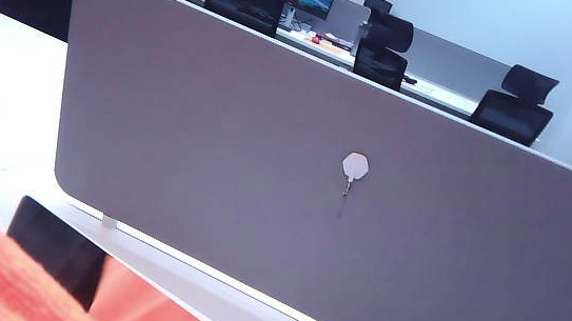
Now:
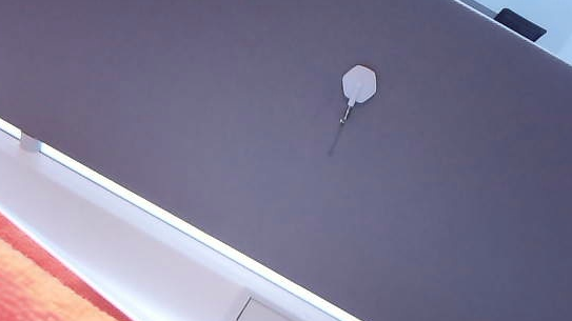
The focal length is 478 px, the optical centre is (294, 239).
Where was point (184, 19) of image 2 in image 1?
[225, 128]
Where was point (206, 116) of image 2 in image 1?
[243, 194]
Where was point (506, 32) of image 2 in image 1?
[457, 123]
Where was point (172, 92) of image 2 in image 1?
[217, 178]
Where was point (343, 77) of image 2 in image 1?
[343, 161]
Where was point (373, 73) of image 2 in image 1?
[365, 157]
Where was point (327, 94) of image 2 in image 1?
[331, 173]
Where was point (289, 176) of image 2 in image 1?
[308, 235]
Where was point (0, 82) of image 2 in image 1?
[89, 178]
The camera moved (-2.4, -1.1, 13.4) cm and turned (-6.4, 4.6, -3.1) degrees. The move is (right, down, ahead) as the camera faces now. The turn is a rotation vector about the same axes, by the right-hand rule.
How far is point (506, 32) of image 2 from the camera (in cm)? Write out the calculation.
Match in image 1: (457, 123)
Lens distortion: small
Corrected for the turn = (457, 123) rotated by (6.4, -4.6, 3.1) degrees = (427, 76)
Shift in x = 427 - 506 = -79 px
Pixels from centre = 427 - 294 = 133 px
Depth = (focal length × move right - pixels from centre × move ahead) / shift = (478 × (-2.4) - 133 × 13.4) / (-79) = (-1147.2 - 1782.2) / (-79) = -2929.4 / (-79) = 37.1 cm
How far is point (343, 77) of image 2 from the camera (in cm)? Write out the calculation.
Match in image 1: (343, 161)
Lens distortion: small
Corrected for the turn = (343, 161) rotated by (6.4, -4.6, 3.1) degrees = (311, 107)
Shift in x = 311 - 343 = -32 px
Pixels from centre = 311 - 294 = 17 px
Depth = (focal length × move right - pixels from centre × move ahead) / shift = (478 × (-2.4) - 17 × 13.4) / (-32) = (-1147.2 - 227.8) / (-32) = -1375 / (-32) = 43.0 cm
